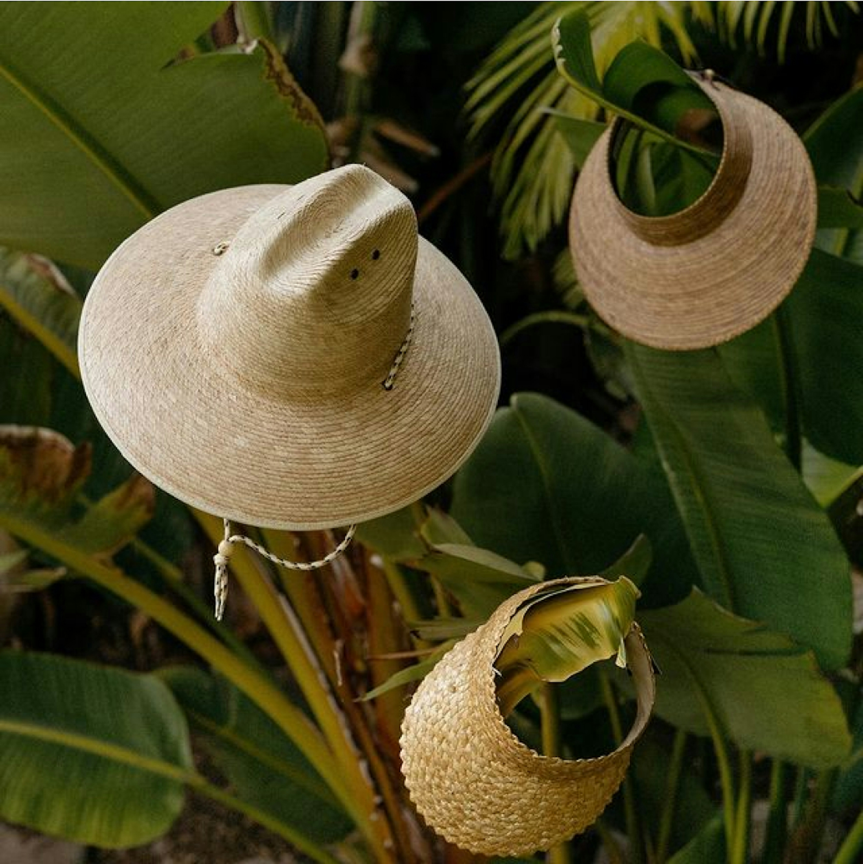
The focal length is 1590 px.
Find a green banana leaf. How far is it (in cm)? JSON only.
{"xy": [746, 504], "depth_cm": 177.8}
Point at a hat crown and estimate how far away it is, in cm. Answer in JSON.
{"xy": [315, 288], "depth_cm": 133.8}
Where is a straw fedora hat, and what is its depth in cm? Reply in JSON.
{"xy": [289, 352], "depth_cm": 137.7}
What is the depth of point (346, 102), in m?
2.080
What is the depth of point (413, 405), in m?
1.453
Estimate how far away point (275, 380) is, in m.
1.402
